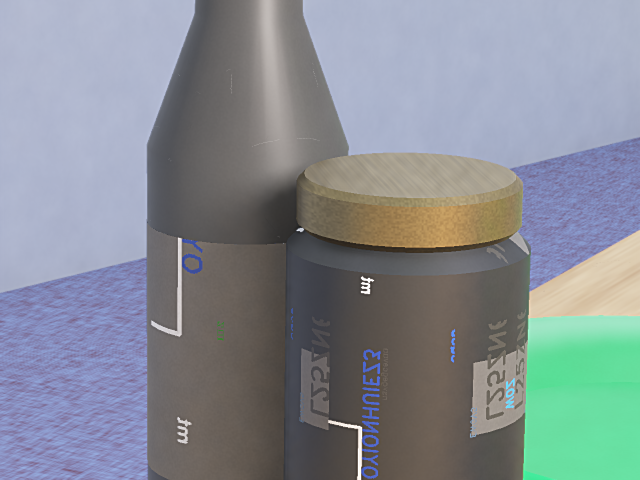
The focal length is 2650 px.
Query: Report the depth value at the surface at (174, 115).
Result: In camera coordinates, the surface at (174, 115) has a depth of 76.8 centimeters.
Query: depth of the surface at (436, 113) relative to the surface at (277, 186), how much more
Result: From the viewpoint, the surface at (436, 113) is farther than the surface at (277, 186) by approximately 375.3 centimeters.
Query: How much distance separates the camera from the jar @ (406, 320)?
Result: The distance from the camera to the jar @ (406, 320) is 70.3 centimeters.
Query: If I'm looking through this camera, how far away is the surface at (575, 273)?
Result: Measured from the camera, the surface at (575, 273) is 119.6 centimeters away.
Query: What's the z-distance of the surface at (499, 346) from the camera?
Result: In camera coordinates, the surface at (499, 346) has a depth of 71.5 centimeters.
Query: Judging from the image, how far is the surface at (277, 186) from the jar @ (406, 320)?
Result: The Euclidean distance from the surface at (277, 186) to the jar @ (406, 320) measures 7.6 centimeters.
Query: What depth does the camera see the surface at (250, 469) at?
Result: The surface at (250, 469) is at a depth of 77.8 centimeters.
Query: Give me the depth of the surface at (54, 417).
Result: The range from the camera to the surface at (54, 417) is 325.4 centimeters.
